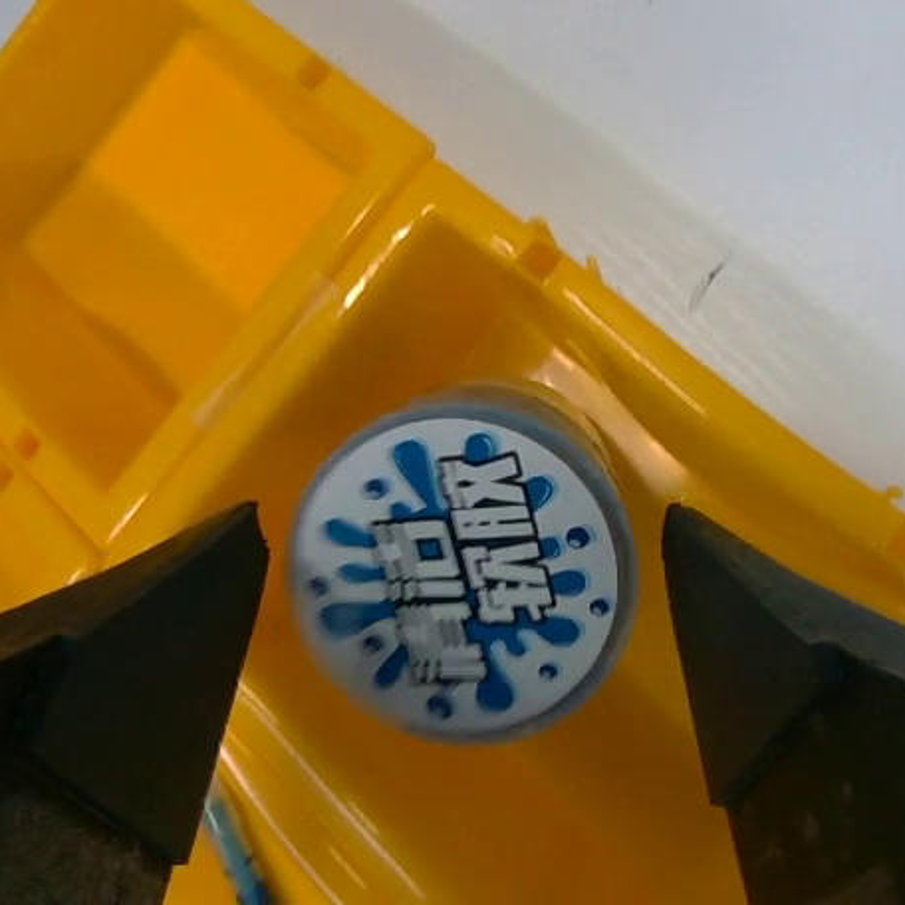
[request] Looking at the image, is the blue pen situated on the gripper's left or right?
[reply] left
